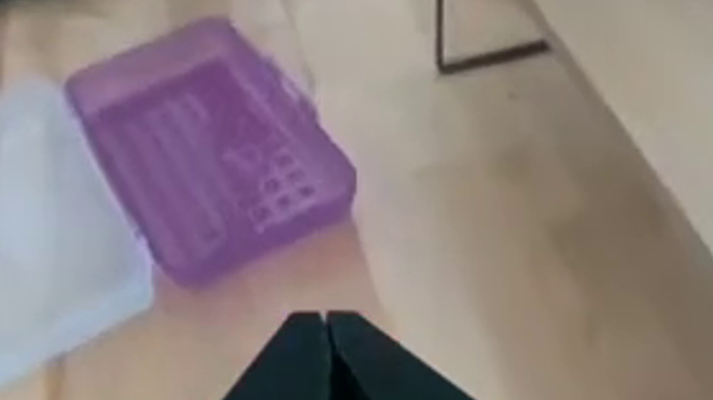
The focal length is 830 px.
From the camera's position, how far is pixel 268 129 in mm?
567

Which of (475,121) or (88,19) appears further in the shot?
(88,19)

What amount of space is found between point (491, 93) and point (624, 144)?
23.2 centimetres

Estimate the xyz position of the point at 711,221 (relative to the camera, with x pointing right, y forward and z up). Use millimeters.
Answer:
(128, 322, -8)

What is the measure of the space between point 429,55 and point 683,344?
270mm

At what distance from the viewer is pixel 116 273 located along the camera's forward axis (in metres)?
0.492

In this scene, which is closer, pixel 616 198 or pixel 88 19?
pixel 616 198

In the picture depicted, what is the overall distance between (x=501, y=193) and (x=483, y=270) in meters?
0.060

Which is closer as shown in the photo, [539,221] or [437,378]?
[437,378]

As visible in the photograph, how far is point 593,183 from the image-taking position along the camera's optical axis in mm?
527

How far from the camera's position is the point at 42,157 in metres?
0.560

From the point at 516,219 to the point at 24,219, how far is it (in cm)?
31.4

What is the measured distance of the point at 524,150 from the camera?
1.804ft

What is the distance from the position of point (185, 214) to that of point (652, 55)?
28.4cm

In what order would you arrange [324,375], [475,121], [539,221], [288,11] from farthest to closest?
[288,11], [475,121], [539,221], [324,375]

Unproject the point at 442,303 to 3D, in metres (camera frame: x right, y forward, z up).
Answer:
(0.046, 0.475, -0.058)

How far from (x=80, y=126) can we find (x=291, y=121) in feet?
0.463

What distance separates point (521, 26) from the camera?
63.1 cm

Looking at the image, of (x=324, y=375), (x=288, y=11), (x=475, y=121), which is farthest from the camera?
(x=288, y=11)

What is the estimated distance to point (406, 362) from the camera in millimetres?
91

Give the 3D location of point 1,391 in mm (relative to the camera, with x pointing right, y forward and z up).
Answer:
(-201, 445, -109)

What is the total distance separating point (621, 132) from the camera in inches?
14.22

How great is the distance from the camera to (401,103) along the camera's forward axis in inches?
22.96
